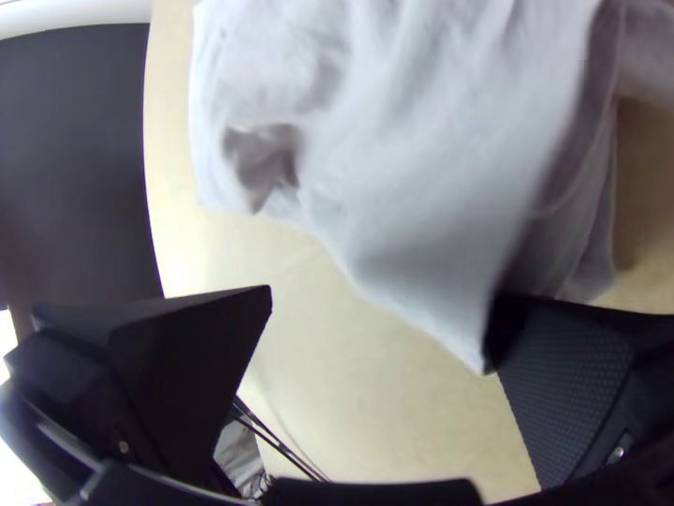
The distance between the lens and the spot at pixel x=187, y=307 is 68 mm.
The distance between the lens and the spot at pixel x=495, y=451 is 170 mm.
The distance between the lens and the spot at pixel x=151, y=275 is 1553 mm.
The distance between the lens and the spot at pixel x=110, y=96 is 1069 mm.
